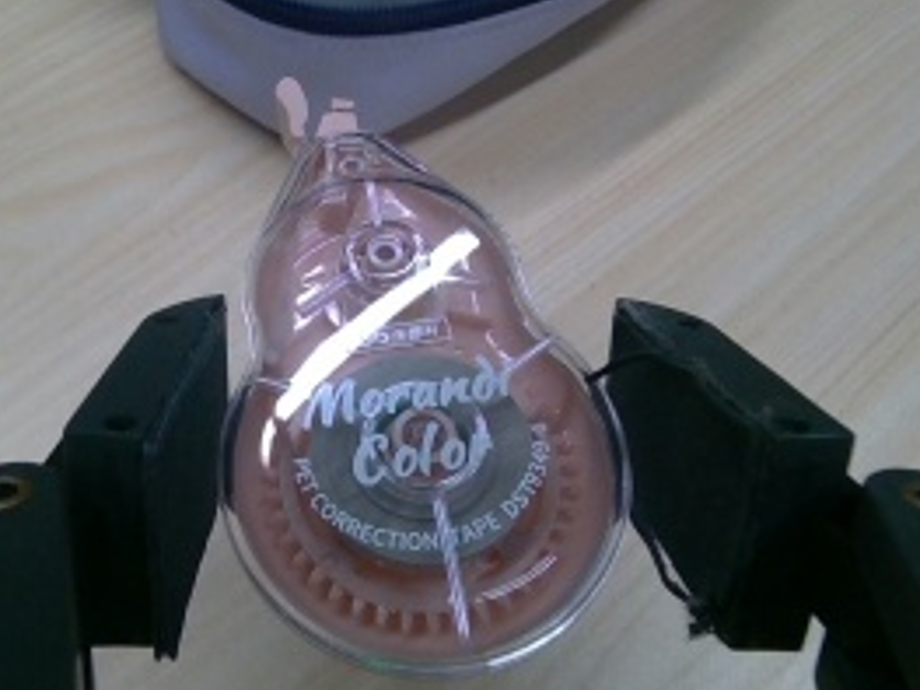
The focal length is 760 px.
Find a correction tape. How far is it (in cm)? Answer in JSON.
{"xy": [425, 481], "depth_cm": 8.5}
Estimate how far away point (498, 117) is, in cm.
22.5
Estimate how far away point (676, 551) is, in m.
0.088
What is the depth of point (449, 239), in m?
0.100
